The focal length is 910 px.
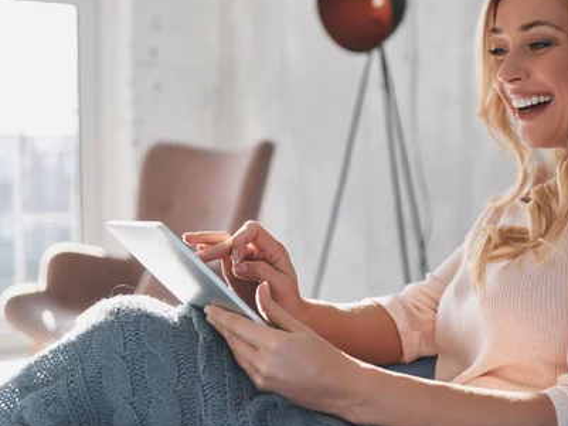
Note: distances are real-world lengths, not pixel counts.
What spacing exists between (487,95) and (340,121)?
198 cm

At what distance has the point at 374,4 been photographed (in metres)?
2.78

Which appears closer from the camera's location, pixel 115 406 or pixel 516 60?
pixel 115 406

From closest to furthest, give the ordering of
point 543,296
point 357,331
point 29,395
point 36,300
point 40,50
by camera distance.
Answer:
1. point 29,395
2. point 543,296
3. point 357,331
4. point 36,300
5. point 40,50

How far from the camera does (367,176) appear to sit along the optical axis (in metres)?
3.50

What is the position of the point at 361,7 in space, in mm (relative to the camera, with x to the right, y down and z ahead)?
(242, -640, 2826)

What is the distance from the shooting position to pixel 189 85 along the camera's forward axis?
13.3 ft

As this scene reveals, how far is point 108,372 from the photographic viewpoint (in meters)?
1.06

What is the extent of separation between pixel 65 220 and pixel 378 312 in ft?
8.81

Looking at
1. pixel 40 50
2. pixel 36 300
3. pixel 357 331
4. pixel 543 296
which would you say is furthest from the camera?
pixel 40 50

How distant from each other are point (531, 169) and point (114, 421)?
872 millimetres

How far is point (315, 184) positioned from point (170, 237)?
8.86 feet

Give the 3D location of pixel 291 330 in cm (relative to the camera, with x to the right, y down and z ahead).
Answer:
(1, 15, 113)

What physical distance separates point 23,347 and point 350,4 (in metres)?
2.09

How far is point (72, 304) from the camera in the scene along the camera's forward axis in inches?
109

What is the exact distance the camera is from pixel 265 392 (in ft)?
3.58

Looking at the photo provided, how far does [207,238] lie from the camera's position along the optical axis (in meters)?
1.43

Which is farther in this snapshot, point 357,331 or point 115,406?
point 357,331

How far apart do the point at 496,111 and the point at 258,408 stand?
830 millimetres

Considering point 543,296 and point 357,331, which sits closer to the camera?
point 543,296

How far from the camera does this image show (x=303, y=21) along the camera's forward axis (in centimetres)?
377

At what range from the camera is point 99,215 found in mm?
4071

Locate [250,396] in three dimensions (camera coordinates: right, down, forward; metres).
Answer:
(-0.04, 0.22, 1.08)
